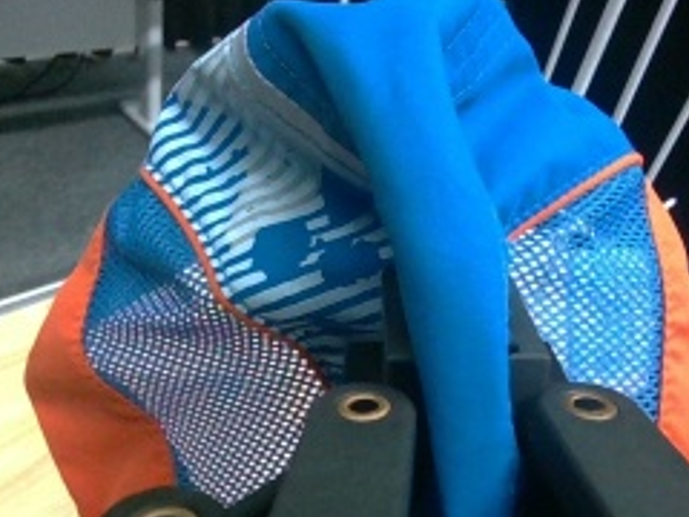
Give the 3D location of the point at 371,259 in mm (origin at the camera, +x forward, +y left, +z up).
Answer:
(110, -5, 0)

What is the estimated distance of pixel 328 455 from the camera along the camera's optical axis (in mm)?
65

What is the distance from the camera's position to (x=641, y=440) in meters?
0.065

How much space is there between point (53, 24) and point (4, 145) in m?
0.348

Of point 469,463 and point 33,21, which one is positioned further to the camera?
point 33,21

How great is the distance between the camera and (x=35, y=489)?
1.213 ft

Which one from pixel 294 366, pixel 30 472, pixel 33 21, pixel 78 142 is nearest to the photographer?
pixel 294 366

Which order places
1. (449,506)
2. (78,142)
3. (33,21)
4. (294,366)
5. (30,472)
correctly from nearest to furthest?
(449,506)
(294,366)
(30,472)
(33,21)
(78,142)

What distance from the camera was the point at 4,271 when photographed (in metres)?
1.335

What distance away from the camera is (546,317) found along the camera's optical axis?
11.0cm

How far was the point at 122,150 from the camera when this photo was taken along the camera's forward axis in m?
1.777

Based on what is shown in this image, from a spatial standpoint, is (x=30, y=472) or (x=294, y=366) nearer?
(x=294, y=366)

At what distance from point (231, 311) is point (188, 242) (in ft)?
0.055

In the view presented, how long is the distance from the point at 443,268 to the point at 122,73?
227.7cm

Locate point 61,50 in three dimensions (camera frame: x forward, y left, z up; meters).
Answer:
(1.621, 0.703, 0.518)

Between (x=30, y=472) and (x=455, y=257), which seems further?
(x=30, y=472)

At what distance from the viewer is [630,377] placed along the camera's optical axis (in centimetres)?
10.4

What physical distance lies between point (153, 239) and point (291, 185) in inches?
1.16

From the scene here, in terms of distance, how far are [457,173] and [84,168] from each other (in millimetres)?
1759

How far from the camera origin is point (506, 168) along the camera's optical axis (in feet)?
0.418

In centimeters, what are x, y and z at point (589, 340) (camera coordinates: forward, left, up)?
(10.7, -4.3, -1.4)

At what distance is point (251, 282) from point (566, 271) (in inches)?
2.30

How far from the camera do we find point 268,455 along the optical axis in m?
0.105
